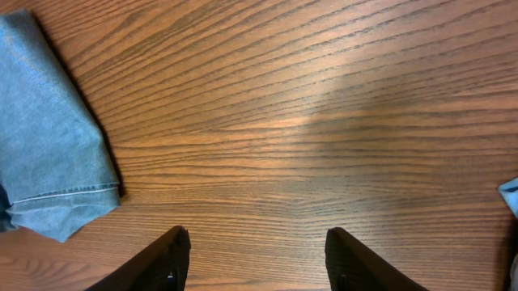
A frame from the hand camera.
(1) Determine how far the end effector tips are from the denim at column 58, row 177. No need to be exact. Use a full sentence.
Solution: Measured from the fingertips, the denim at column 58, row 177 is 33 centimetres away.
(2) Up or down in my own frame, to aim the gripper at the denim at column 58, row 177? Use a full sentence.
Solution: For pointing at the denim at column 58, row 177, the required vertical shift in the gripper frame is down.
